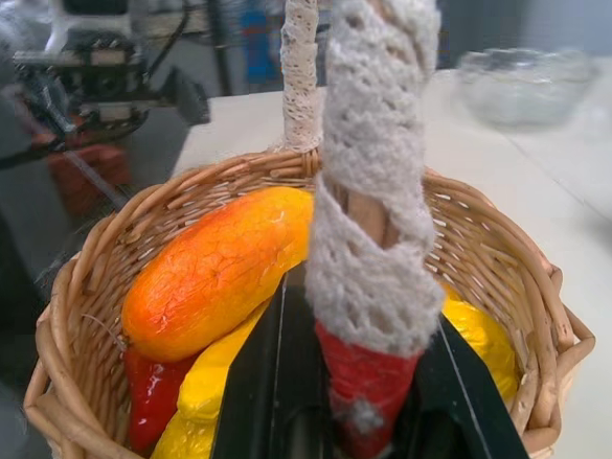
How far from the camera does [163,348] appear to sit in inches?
6.46

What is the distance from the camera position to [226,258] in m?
0.174

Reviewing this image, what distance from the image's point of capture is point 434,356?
0.064 meters

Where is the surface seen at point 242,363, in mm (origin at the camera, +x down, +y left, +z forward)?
(21, 10, 64)

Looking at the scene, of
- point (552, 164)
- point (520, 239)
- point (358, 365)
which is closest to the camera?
point (358, 365)

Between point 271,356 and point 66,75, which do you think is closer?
point 271,356

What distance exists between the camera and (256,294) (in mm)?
177

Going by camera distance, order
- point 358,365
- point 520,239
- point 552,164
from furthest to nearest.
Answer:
1. point 552,164
2. point 520,239
3. point 358,365

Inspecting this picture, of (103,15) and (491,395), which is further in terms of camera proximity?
(103,15)

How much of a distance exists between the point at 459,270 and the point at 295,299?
6.39 inches

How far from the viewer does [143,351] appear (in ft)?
0.548

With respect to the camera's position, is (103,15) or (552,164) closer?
(103,15)

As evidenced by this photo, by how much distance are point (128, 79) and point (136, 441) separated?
189mm

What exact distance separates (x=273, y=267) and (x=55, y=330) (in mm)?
85

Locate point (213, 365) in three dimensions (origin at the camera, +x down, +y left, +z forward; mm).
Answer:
(53, 35, 159)

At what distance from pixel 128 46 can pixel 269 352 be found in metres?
0.229

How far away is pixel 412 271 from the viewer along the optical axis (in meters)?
0.056

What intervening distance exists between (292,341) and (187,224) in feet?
0.549

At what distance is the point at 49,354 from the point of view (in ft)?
0.444

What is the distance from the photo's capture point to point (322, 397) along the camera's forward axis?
0.186 feet

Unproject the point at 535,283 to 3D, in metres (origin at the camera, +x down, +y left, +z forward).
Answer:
(0.022, -0.092, 0.163)

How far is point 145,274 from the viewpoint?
176mm
